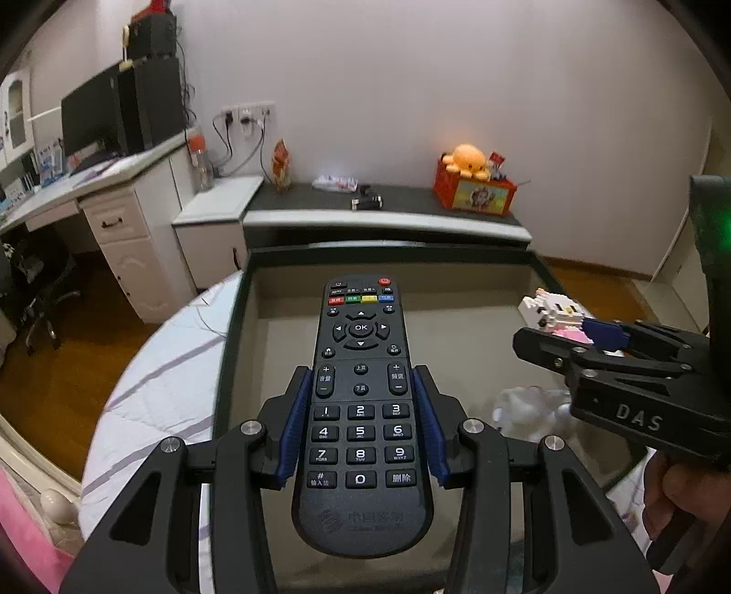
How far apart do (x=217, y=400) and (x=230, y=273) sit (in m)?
1.080

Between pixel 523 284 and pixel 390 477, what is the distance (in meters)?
0.263

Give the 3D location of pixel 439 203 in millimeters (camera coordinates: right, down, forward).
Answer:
(351, -427, 1142)

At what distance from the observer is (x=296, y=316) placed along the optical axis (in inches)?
9.53

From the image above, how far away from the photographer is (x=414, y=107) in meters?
0.985

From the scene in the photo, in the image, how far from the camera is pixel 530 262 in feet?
0.841

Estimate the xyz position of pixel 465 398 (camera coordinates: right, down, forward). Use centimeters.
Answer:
(8.2, 7.4, 19.6)

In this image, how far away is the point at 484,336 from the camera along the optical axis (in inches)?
9.47

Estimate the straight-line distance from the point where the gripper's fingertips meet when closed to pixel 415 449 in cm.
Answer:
5.2

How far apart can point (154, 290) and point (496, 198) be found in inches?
58.88

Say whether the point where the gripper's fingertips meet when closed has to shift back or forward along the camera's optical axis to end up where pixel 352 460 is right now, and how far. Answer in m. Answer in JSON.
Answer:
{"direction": "back", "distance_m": 0.050}

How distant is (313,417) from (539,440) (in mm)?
139

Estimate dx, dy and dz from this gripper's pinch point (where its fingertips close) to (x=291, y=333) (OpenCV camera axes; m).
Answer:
(-0.056, -0.007, 0.099)

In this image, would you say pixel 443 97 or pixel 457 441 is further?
pixel 443 97

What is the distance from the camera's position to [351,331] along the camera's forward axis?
0.130 m

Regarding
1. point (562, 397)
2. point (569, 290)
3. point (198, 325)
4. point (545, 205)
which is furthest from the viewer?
point (569, 290)

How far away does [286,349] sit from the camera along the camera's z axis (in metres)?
0.218

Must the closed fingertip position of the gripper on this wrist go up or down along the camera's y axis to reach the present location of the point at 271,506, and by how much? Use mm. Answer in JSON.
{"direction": "down", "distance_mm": 92}

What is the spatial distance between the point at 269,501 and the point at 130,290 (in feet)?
3.970

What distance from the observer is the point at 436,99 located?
0.954m

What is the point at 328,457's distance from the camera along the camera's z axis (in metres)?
0.082

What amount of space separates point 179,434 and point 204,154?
1207 mm

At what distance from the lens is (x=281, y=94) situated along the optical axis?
910mm

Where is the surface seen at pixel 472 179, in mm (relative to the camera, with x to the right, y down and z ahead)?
(461, -496, 1008)

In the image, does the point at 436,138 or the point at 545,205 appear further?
the point at 545,205

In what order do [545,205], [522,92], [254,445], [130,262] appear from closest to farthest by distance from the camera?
[254,445]
[130,262]
[522,92]
[545,205]

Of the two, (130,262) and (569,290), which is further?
(569,290)
